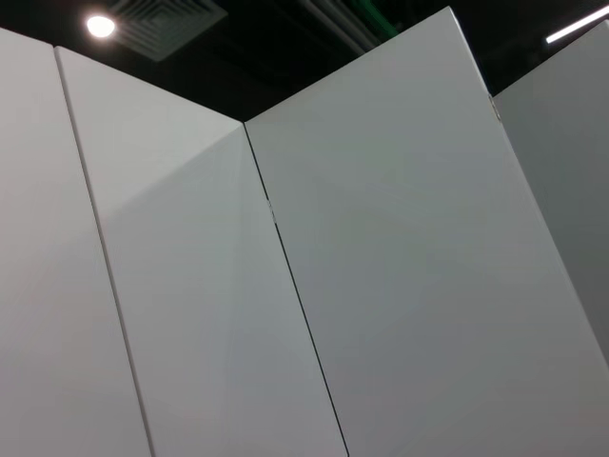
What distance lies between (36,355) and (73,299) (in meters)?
0.068

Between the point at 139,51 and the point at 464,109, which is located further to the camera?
the point at 139,51

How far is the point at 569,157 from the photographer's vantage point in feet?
4.103

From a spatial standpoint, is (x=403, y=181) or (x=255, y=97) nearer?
(x=403, y=181)

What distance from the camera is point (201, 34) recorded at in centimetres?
282.1

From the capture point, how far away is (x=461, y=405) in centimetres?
80.0

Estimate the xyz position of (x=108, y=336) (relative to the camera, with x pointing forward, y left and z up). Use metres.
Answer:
(0.572, 0.185, -0.103)

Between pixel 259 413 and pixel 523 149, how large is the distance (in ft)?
3.004

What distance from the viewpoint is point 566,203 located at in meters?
1.244

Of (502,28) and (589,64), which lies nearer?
(589,64)

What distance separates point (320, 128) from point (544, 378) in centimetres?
47.9

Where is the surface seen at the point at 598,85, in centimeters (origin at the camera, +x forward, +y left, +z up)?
(122.4, -62.7, 30.5)

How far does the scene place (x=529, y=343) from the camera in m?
0.775

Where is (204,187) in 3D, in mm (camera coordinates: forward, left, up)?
(802, 130, 61)

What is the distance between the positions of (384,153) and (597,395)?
1.405ft

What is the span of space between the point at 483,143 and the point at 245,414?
0.485 m

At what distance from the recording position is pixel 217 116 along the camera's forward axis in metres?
0.904

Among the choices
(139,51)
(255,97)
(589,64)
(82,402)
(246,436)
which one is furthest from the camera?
(255,97)

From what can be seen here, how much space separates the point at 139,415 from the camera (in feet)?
1.864

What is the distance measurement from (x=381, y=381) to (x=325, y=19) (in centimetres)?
242.8

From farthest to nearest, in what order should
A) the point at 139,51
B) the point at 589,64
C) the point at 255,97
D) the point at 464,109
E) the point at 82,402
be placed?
1. the point at 255,97
2. the point at 139,51
3. the point at 589,64
4. the point at 464,109
5. the point at 82,402

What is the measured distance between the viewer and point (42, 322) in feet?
1.696

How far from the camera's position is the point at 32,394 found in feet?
1.589
